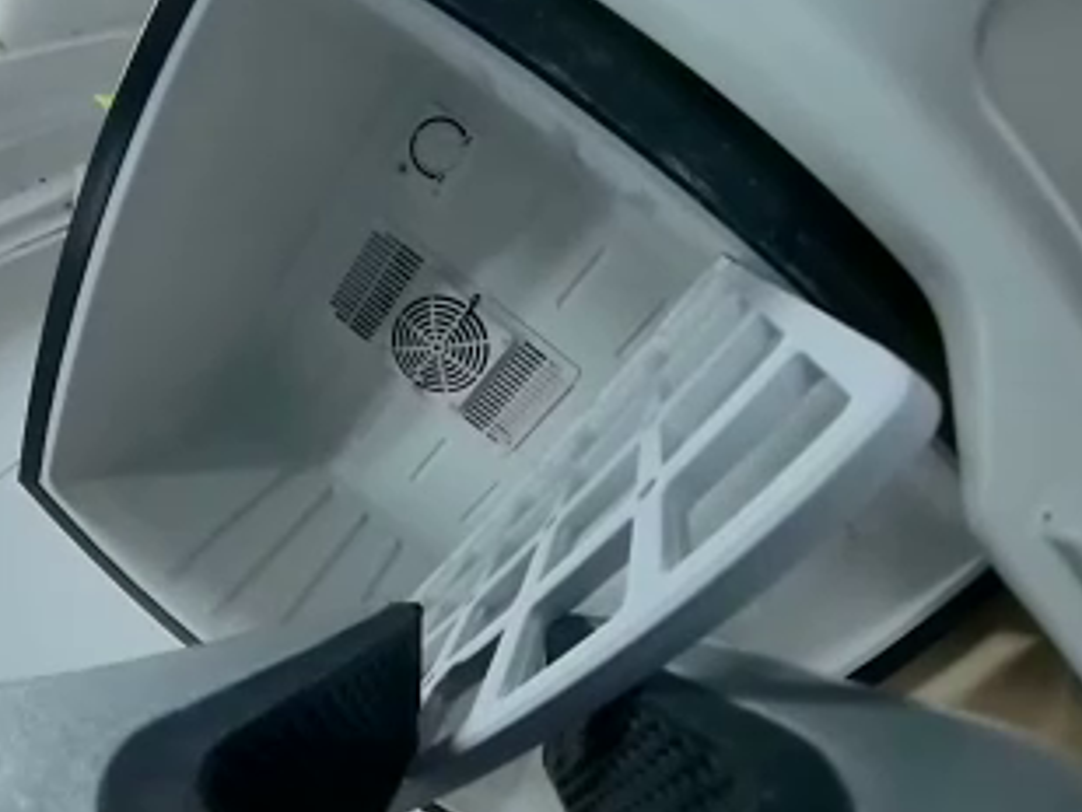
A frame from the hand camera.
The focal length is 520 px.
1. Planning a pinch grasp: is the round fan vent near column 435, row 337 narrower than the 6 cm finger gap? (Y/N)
N
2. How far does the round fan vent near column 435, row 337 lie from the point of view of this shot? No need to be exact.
Close to 42 cm.
